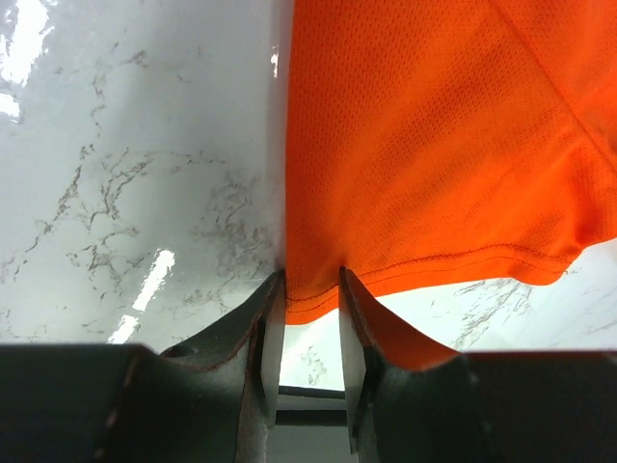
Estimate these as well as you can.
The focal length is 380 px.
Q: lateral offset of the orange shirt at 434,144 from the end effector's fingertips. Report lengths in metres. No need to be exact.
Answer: Right: 0.04 m.
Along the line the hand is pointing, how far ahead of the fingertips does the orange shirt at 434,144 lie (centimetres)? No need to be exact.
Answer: About 3 cm.
